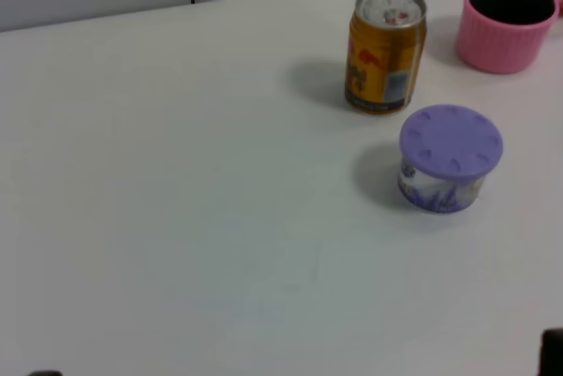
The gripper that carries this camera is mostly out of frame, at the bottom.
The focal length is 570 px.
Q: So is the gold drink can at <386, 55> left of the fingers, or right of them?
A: right
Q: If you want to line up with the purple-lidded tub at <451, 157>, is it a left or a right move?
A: right
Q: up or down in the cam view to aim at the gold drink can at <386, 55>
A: up
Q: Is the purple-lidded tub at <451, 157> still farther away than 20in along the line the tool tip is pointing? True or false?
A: false
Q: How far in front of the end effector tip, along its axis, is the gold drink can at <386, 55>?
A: about 15.5in
